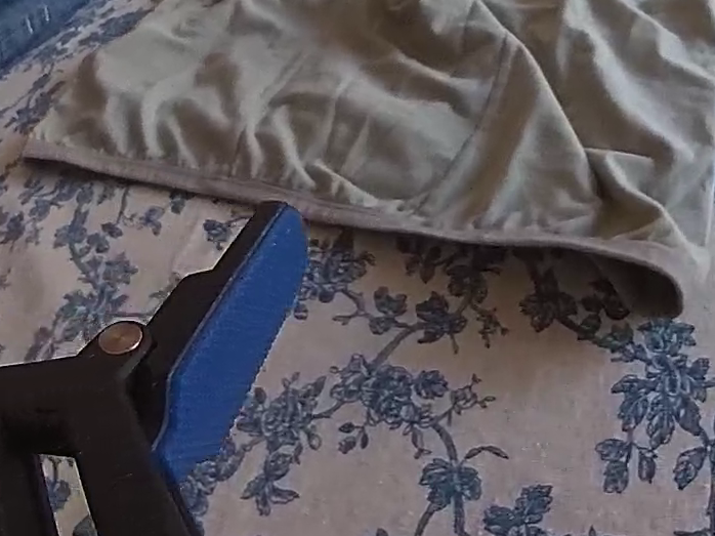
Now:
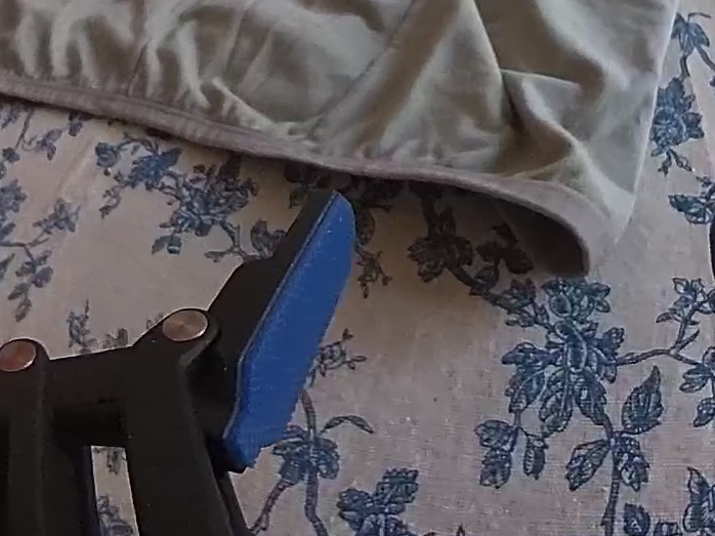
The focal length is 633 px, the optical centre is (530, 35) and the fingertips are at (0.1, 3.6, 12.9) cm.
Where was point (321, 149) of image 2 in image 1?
[431, 222]
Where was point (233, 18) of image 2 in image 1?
[327, 105]
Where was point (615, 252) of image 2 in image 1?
[697, 297]
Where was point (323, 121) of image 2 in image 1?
[429, 198]
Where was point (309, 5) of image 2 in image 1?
[396, 92]
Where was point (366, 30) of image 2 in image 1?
[453, 115]
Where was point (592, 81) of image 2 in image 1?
[663, 155]
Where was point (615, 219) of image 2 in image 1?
[699, 269]
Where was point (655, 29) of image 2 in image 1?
[709, 106]
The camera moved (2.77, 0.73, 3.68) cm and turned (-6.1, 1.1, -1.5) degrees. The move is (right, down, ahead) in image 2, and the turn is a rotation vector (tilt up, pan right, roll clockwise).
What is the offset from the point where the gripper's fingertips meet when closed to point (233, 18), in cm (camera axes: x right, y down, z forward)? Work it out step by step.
Match in image 1: (327, 105)
Lens distortion: too large to triangulate
Depth: about 26.6 cm
Right of the camera: about -13.6 cm
Down from the camera: about -0.8 cm
Offset = (right, down, depth) - fingertips = (-13.6, -0.8, 26.6) - (0.1, 3.6, 12.9) = (-13.7, -4.4, 13.7) cm
Between the fingers? no
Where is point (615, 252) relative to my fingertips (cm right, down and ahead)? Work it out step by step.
Match in image 1: (697, 297)
Lens distortion: too large to triangulate
Depth: about 18.5 cm
Right of the camera: about 2.6 cm
Down from the camera: about 6.6 cm
Offset = (right, down, depth) - fingertips = (2.6, 6.6, 18.5) - (0.1, 3.6, 12.9) = (2.5, 3.0, 5.6) cm
Between the fingers? no
